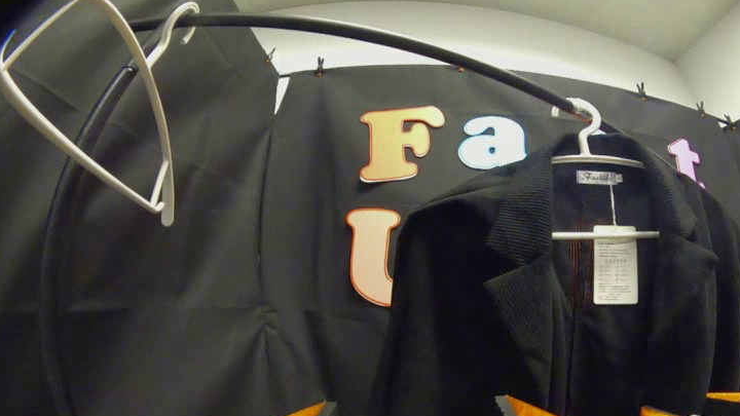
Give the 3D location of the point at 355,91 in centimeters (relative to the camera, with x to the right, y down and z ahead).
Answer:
(-6.5, -48.5, 114.3)

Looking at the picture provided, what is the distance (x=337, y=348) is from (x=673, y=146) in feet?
4.34

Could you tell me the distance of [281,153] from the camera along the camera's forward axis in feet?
3.63

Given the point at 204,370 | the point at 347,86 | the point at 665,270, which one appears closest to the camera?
the point at 665,270

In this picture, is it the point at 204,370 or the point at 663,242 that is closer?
the point at 663,242

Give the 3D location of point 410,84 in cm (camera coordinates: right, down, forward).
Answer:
(12.8, -50.0, 108.8)

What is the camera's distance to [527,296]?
24.3 cm

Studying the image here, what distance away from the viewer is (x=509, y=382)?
245 millimetres

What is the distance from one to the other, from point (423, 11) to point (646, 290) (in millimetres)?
2142

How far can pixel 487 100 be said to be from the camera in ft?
3.23

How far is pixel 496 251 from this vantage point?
10.91 inches

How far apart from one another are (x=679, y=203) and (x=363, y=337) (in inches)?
33.08

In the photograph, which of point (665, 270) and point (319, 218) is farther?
point (319, 218)

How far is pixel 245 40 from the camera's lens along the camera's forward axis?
90.7cm

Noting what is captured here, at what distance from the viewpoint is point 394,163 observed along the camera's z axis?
39.21 inches

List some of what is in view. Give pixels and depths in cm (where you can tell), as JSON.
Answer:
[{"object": "curved black rail", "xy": [376, 38], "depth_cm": 26.9}, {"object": "empty white hanger", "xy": [100, 107]}, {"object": "black corduroy jacket", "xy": [479, 333], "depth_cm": 27.4}]

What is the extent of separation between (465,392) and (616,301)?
0.599 feet

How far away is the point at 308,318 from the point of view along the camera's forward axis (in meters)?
0.92
